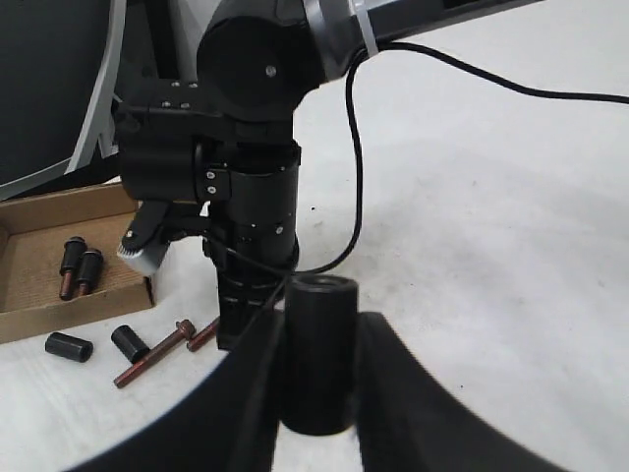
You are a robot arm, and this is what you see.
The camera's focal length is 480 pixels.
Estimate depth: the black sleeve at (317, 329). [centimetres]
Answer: 10.8 centimetres.
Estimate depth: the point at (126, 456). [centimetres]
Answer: 6.0 centimetres.
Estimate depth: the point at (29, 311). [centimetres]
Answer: 40.8 centimetres.
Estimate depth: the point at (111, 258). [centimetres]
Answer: 50.2 centimetres.
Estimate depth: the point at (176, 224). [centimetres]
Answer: 34.3 centimetres.
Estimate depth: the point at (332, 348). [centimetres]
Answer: 10.8 centimetres.
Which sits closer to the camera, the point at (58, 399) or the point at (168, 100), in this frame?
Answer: The point at (168, 100).
